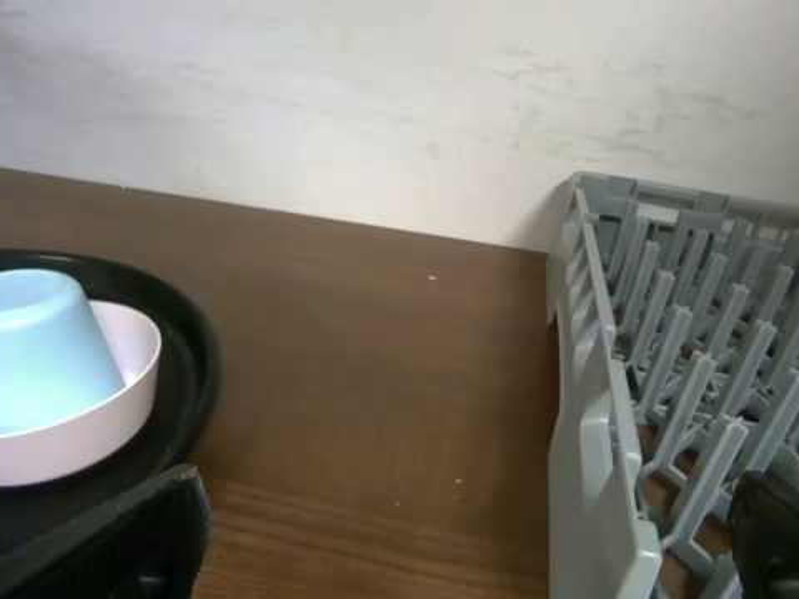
[request] If I push the blue cup @ (x=30, y=365) from its right side, will it move away from the centre or toward the centre of the photo?
[reply] away from the centre
[request] Which side, right or left, should the arm veer to avoid clipping the white bowl @ (x=30, y=456)?
[reply] right
[request] Suppose the blue cup @ (x=30, y=365) gets bumped rightward in the photo. Does that move it toward the centre?
[reply] yes
